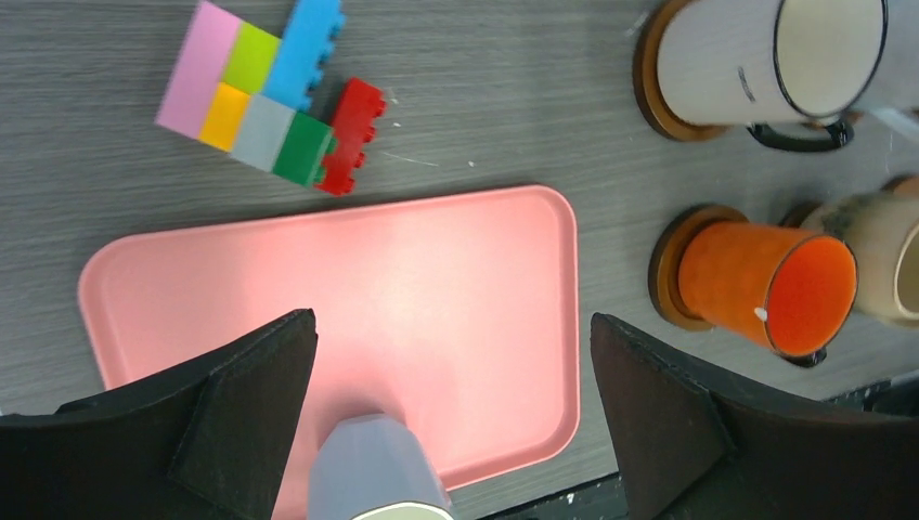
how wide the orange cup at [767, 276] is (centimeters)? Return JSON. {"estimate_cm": 8.0}
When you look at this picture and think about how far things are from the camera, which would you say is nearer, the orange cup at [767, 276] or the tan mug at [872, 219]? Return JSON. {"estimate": "orange cup"}
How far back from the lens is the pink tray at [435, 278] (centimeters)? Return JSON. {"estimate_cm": 32.5}
